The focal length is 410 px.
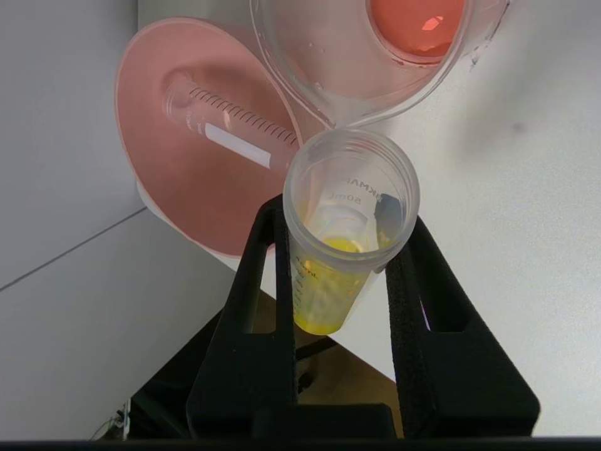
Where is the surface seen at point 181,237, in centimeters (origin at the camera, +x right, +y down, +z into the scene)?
(-16.8, 1.6, 56.9)

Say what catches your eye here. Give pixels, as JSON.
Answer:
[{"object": "empty clear graduated tube", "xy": [231, 128]}, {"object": "beaker", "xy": [307, 63]}]

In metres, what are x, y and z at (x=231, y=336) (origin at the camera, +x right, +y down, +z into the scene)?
(-0.013, 0.022, 0.079)

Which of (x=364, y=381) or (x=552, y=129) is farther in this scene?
(x=364, y=381)

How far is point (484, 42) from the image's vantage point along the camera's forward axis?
20.8 centimetres

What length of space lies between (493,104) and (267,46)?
13.6 centimetres

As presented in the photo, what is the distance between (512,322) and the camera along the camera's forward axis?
28.0cm

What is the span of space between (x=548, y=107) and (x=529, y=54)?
0.095ft

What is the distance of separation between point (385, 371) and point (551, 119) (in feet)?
0.84

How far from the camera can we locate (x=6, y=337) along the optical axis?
376 mm

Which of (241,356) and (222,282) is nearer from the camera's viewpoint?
(241,356)

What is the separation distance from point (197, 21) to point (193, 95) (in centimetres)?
7.2

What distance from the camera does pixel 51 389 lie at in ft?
1.56

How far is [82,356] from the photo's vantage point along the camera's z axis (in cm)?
50.0

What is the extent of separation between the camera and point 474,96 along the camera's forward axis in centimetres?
22.4

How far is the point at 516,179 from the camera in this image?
23.4 centimetres

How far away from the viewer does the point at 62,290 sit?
0.41 m

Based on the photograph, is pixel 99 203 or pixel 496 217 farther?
pixel 99 203
